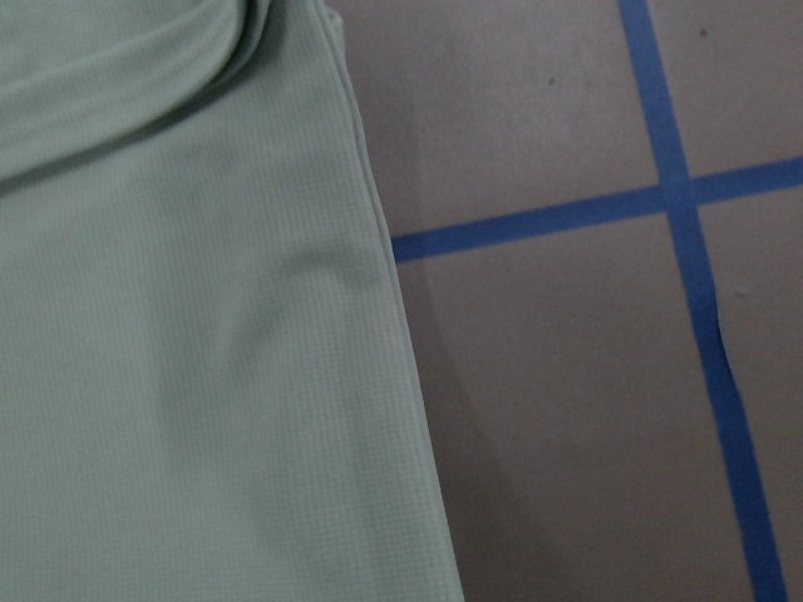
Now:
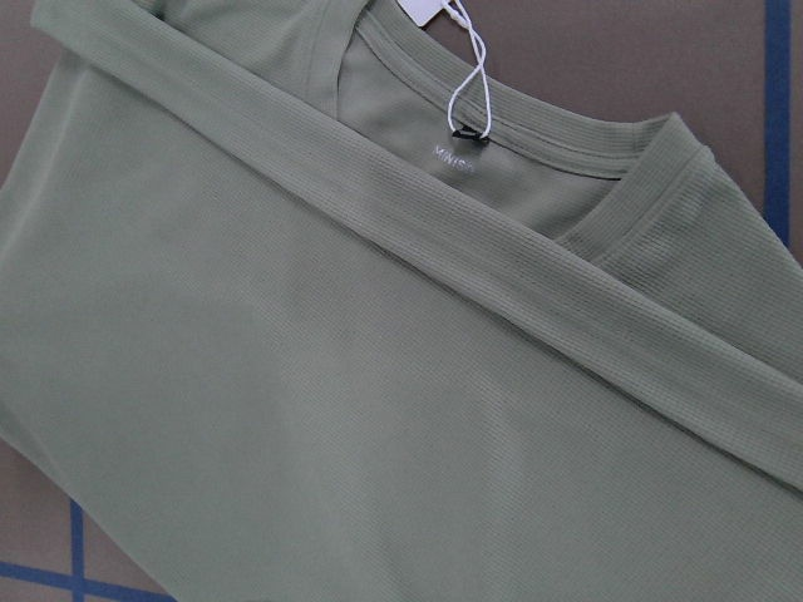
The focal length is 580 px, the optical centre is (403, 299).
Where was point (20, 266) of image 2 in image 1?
out of view
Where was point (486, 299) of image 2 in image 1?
out of view
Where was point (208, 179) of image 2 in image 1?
out of view
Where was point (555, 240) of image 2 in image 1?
out of view
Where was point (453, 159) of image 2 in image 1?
out of view
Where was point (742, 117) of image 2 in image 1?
[728, 556]
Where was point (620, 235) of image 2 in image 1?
out of view
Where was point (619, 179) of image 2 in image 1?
out of view
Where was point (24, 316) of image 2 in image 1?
out of view
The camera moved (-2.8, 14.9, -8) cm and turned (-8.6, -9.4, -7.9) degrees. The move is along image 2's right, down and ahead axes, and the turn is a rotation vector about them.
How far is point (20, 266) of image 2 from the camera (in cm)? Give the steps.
In image 1: out of view, so can't triangulate
Depth by eye ≈ 37.6 cm
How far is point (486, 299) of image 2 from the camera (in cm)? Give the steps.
In image 1: out of view, so can't triangulate
Depth by eye ≈ 28.8 cm
